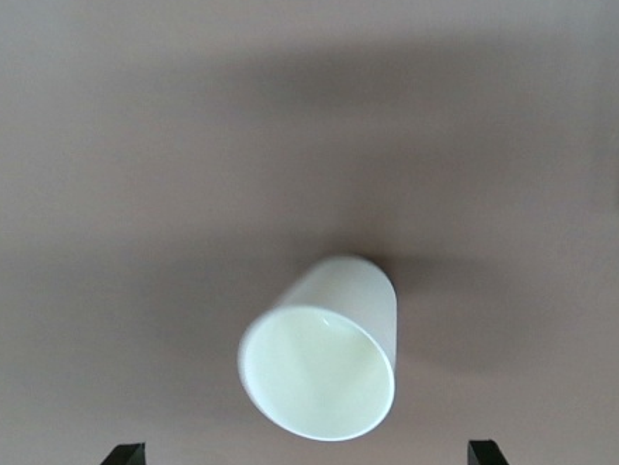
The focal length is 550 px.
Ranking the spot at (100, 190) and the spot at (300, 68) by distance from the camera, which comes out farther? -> spot at (100, 190)
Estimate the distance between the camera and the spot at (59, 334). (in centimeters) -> 40.4
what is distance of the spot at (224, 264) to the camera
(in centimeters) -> 34.2
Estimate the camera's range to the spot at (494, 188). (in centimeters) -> 27.9
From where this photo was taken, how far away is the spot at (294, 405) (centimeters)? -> 27.5
